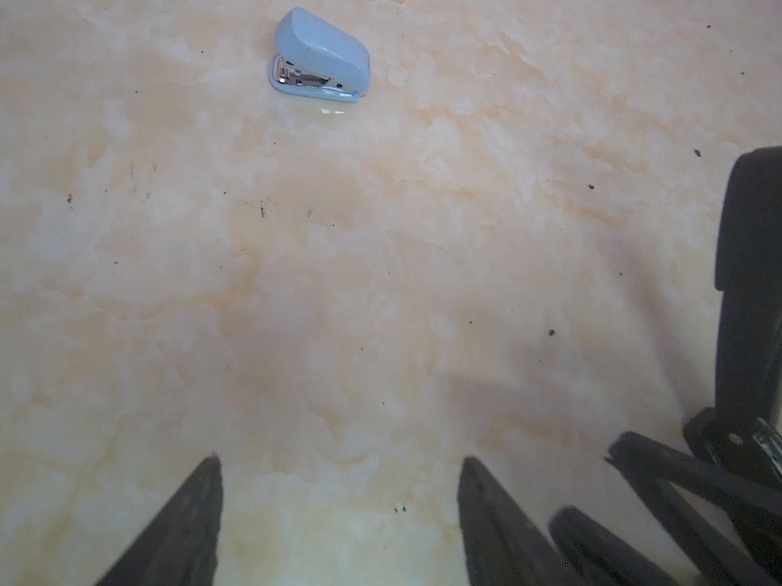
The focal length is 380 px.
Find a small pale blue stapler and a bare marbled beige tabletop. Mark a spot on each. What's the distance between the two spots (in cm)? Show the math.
Small pale blue stapler: pixel (318, 55), depth ≈ 21.7 cm
Bare marbled beige tabletop: pixel (42, 275), depth ≈ 17.8 cm
Difference in the image plane ≈ 17.1 cm
Depth difference = 21.7 − 17.8 = 3.9 cm
Distance = √(difference in the image plane² + depth difference²) = √(17.1² + 3.9²) = 17.5 cm
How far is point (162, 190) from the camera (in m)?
0.20
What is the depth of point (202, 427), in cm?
17.3
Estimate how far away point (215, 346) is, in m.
0.18
